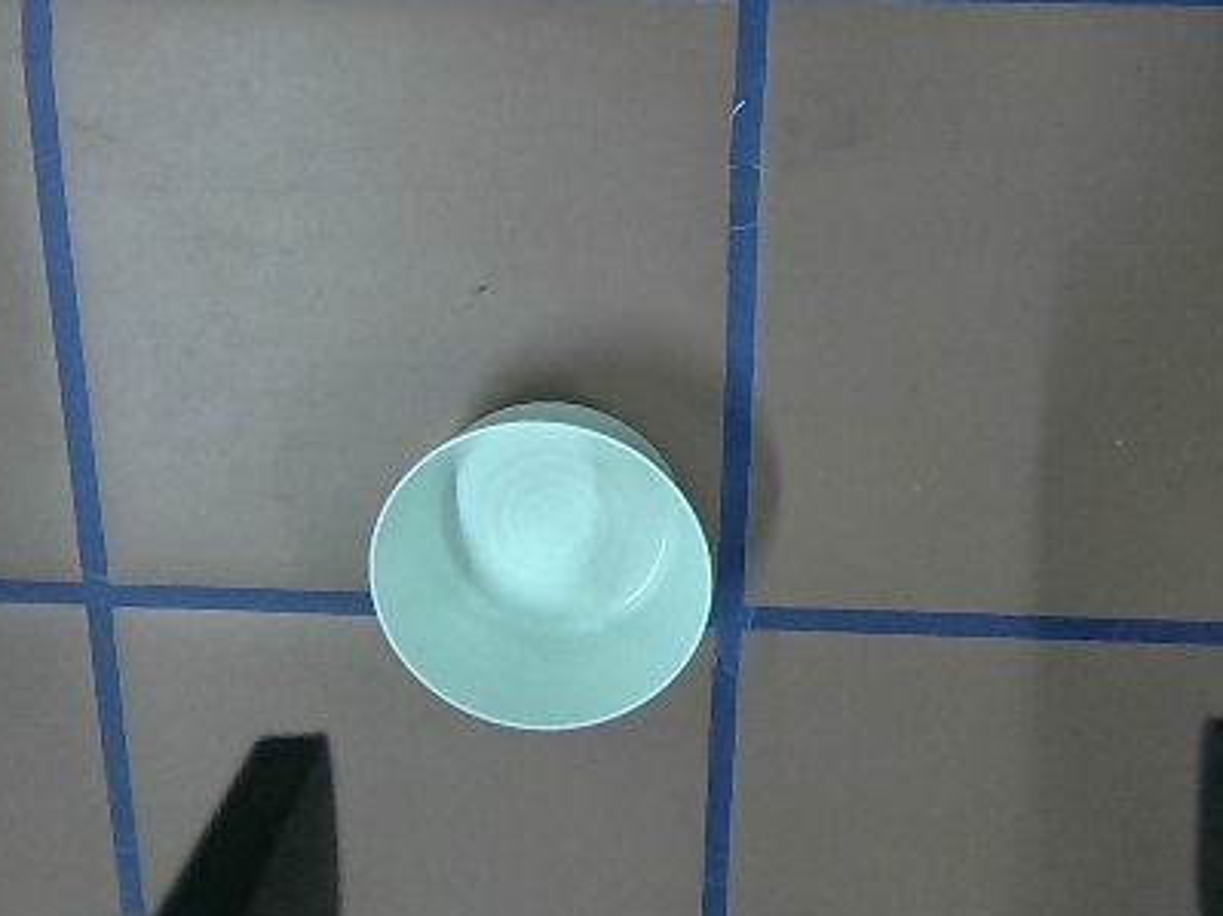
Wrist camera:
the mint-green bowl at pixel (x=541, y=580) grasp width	11 cm
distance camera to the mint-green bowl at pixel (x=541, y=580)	54 cm
